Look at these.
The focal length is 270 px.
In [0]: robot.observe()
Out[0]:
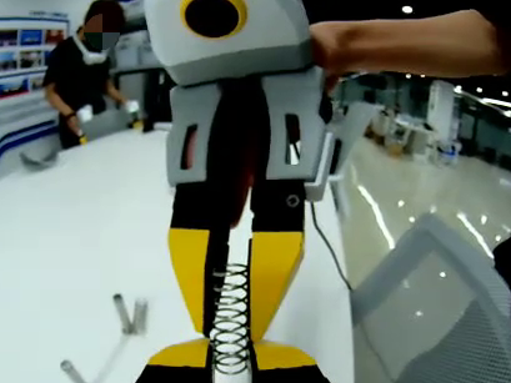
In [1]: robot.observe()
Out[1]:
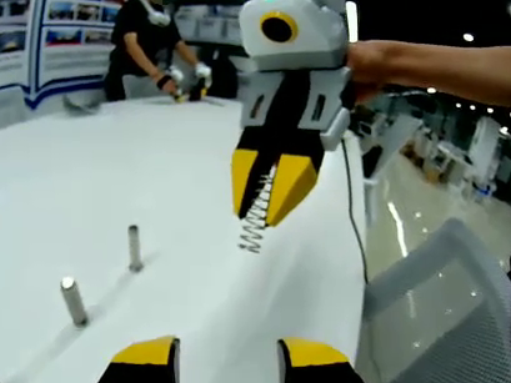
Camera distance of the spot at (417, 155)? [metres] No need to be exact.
4.9 meters or so.
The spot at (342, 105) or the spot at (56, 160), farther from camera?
The more distant is the spot at (56, 160).
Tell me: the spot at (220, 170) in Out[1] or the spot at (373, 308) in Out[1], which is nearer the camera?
Looks like the spot at (373, 308) in Out[1].
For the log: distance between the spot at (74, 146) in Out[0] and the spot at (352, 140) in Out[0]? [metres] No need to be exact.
roughly 1.4 meters
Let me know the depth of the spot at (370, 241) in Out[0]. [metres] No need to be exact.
2.0 meters, roughly.
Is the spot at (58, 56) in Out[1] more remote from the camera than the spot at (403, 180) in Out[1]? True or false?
False
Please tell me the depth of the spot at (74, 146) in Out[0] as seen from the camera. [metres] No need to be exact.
1.2 meters.
